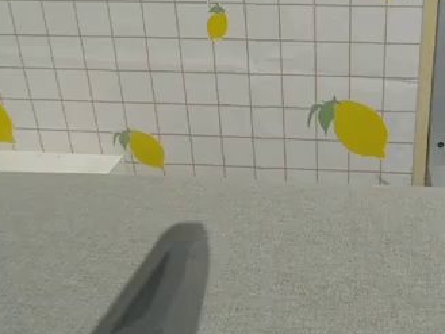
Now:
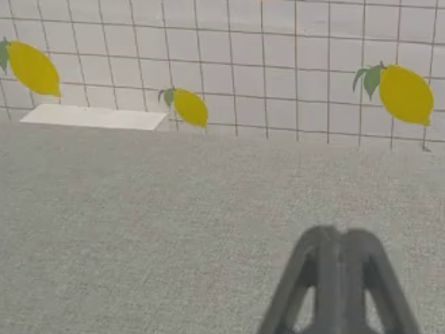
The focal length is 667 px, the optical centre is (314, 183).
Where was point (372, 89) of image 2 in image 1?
[327, 124]
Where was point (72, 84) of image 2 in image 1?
[25, 130]
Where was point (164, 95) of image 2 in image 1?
[119, 137]
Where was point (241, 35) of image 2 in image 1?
[194, 76]
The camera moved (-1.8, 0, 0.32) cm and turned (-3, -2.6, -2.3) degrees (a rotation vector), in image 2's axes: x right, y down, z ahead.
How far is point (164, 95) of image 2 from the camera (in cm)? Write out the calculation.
In image 1: (119, 137)
Lens distortion: small
Corrected for the turn = (119, 137) rotated by (3, 2.6, 2.3) degrees = (153, 95)
Parallax in x = 153 - 164 = -11 px
Pixels from centre = 153 - 314 = -161 px
Depth = (focal length · move right - pixels from centre · move ahead) / parallax = (667 · (-1.8) - (-161) · 0.32) / (-11) = (-1200.6 - (-51.52)) / (-11) = -1149.08 / (-11) = 104.5 cm
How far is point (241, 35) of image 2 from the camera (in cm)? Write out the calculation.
In image 1: (194, 76)
Lens distortion: small
Corrected for the turn = (194, 76) rotated by (3, 2.6, 2.3) degrees = (229, 37)
Parallax in x = 229 - 241 = -12 px
Pixels from centre = 229 - 314 = -85 px
Depth = (focal length · move right - pixels from centre · move ahead) / parallax = (667 · (-1.8) - (-85) · 0.32) / (-12) = (-1200.6 - (-27.2)) / (-12) = -1173.4 / (-12) = 97.8 cm
